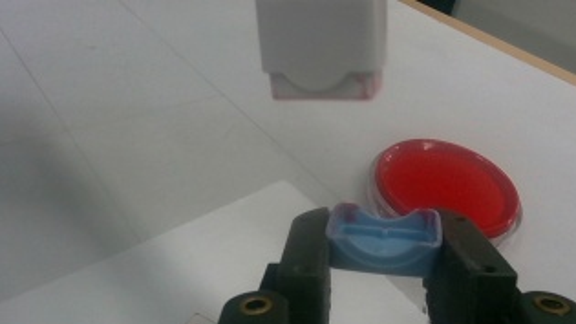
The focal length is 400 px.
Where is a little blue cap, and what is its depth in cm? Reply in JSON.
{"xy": [383, 240], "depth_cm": 8.1}
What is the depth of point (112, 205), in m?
0.178
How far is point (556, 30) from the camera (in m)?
1.427
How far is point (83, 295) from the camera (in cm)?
14.4
